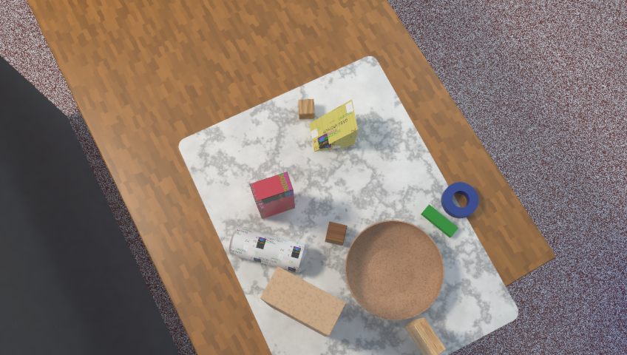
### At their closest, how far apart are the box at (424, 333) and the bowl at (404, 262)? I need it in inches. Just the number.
0.2

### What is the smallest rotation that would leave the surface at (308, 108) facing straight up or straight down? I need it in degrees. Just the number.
0

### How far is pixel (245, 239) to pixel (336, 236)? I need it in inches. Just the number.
6.5

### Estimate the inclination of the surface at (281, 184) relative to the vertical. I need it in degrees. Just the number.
90

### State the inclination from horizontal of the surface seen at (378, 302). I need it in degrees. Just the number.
27

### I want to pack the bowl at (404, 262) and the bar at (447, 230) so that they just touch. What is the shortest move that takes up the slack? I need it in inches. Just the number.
1.5

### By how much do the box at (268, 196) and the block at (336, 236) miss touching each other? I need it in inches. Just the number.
2.8

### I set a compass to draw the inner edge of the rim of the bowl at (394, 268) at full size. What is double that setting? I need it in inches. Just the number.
6.7

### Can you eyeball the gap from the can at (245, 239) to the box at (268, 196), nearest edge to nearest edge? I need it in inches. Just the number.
1.1

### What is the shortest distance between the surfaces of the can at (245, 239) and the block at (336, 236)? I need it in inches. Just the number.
1.4

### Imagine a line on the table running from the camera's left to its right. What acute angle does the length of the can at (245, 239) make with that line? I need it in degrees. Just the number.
15

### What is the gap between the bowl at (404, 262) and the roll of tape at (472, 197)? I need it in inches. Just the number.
2.7

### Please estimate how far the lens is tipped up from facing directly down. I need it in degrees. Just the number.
15

